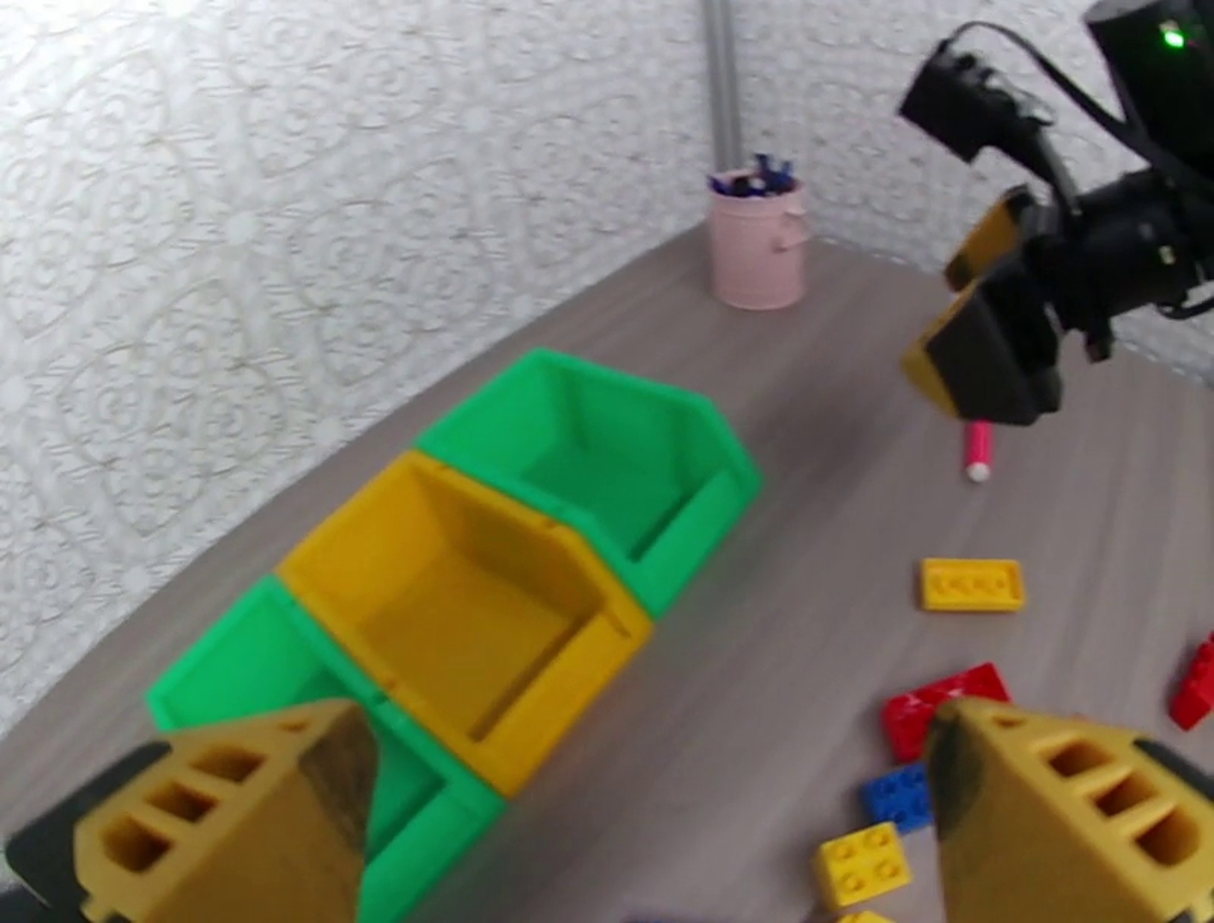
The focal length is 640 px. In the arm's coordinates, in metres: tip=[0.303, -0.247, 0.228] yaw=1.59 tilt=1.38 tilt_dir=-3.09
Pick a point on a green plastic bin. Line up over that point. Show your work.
Green plastic bin: at (630, 459)
Where the gripper would land: (695, 917)
Offset right in the image ≈ -0.028 m
Offset up in the image ≈ 0.304 m
Image right, in the arm's axes = (cos(yaw), sin(yaw)) = (cos(1.59), sin(1.59)) = (-0.019, 1.000)
Image up, in the arm's axes = (-sin(yaw), cos(yaw)) = (-1.000, -0.019)
Move = offset right × image right + offset up × image up = -0.028 × (-0.019, 1.000) + 0.304 × (-1.000, -0.019) = (-0.303, -0.034) m
Target = tip + move = (0.303, -0.247) + (-0.303, -0.034) = (0.000, -0.281) m
Distance to move = √((-0.303)² + (-0.034)²) = 0.305 m
Lined up to begin with (within 0.02 m)? 0.305 ≥ 0.02, so no
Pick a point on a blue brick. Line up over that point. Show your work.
Blue brick: at (896, 799)
Where the gripper would land: (695, 917)
Offset right in the image ≈ 0.096 m
Offset up in the image ≈ 0.043 m
Image right, in the arm's axes = (cos(yaw), sin(yaw)) = (cos(1.59), sin(1.59)) = (-0.019, 1.000)
Image up, in the arm's axes = (-sin(yaw), cos(yaw)) = (-1.000, -0.019)
Move = offset right × image right + offset up × image up = 0.096 × (-0.019, 1.000) + 0.043 × (-1.000, -0.019) = (-0.045, 0.095) m
Target = tip + move = (0.303, -0.247) + (-0.045, 0.095) = (0.258, -0.152) m
Distance to move = √((-0.045)² + 0.095²) = 0.105 m
Lined up to begin with (within 0.02 m)? 0.105 ≥ 0.02, so no
